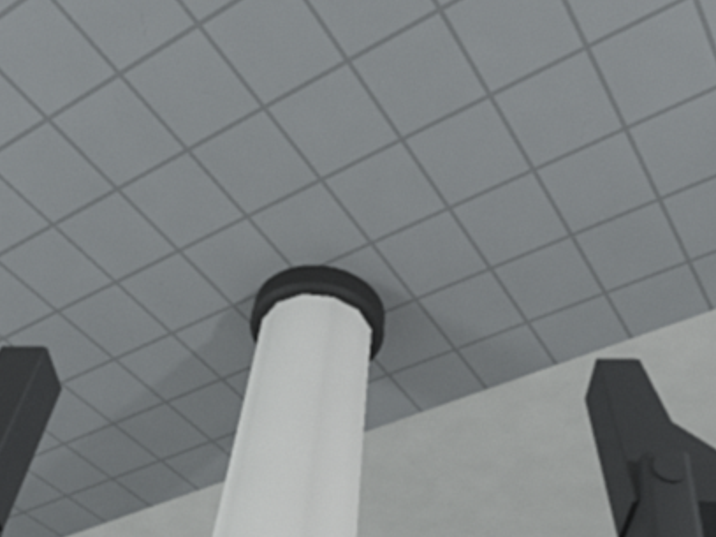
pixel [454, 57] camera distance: 418 mm
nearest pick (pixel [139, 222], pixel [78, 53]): pixel [78, 53]
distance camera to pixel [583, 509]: 1778 mm
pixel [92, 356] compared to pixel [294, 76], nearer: pixel [294, 76]
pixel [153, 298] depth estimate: 551 mm
